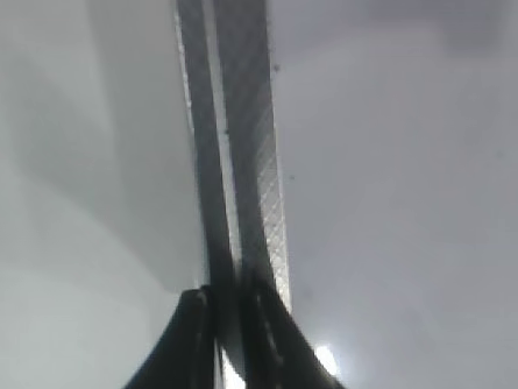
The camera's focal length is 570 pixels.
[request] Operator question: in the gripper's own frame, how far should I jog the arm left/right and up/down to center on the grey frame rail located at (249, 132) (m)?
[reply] Shift 0.003 m to the right and 0.044 m up.
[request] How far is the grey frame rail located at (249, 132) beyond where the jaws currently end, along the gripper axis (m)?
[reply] 0.013 m along the approach axis.
